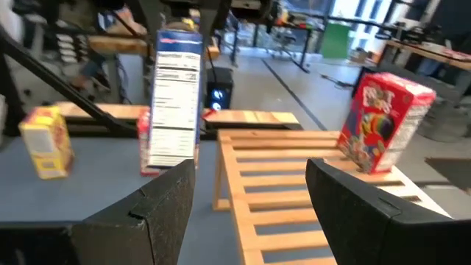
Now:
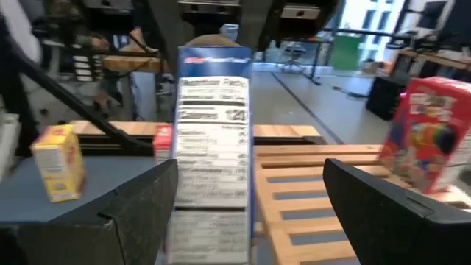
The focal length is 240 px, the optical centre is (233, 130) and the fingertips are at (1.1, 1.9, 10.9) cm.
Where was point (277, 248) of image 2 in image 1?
[237, 215]
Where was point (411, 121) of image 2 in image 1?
[363, 112]
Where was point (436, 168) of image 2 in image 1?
[378, 153]
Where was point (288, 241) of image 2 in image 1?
[248, 210]
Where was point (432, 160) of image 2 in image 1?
[375, 146]
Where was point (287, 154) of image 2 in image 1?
[258, 139]
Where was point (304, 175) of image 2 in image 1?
[271, 157]
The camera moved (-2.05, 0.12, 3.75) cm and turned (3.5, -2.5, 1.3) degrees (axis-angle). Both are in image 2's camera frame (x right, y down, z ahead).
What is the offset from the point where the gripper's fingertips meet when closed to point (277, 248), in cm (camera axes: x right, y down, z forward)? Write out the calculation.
In image 1: (237, 215)
Lens distortion: small
With the camera's turn undone = (237, 215) rotated by (-3.5, 2.5, -1.3) degrees = (250, 232)
Shift in x = 250 - 277 = -27 px
Pixels from centre = 250 - 233 = 17 px
Depth = (focal length * move right - pixels from centre * move ahead) / shift = (240 * (-2.05) - 17 * 3.75) / (-27) = (-492 - 63.75) / (-27) = -555.75 / (-27) = 20.6 cm
Right of the camera = (x - centre x) * depth / focal length = (277 - 233) * 20.6 / 240 = 3.8 cm
Down from the camera = (y - centre y) * depth / focal length = (248 - 130) * 20.6 / 240 = 10.1 cm
From the fingertips = (right, down, depth) - fingertips = (3.8, 10.1, 20.6) - (1.1, 1.9, 10.9) = (2.7, 8.2, 9.7) cm
Would the fingertips close on that exact spot? no
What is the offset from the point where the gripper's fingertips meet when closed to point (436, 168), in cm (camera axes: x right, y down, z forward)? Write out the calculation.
In image 1: (378, 153)
Lens distortion: small
With the camera's turn undone = (378, 153) rotated by (-3.5, 2.5, -1.3) degrees = (395, 165)
Shift in x = 395 - 436 = -41 px
Pixels from centre = 395 - 233 = 162 px
Depth = (focal length * move right - pixels from centre * move ahead) / shift = (240 * (-2.05) - 162 * 3.75) / (-41) = (-492 - 607.5) / (-41) = -1099.5 / (-41) = 26.8 cm
Right of the camera ≈ 22.9 cm
Down from the camera ≈ 4.4 cm
From the fingertips = (right, down, depth) - fingertips = (22.9, 4.4, 26.8) - (1.1, 1.9, 10.9) = (21.8, 2.5, 15.9) cm
Would the fingertips close on that exact spot? no
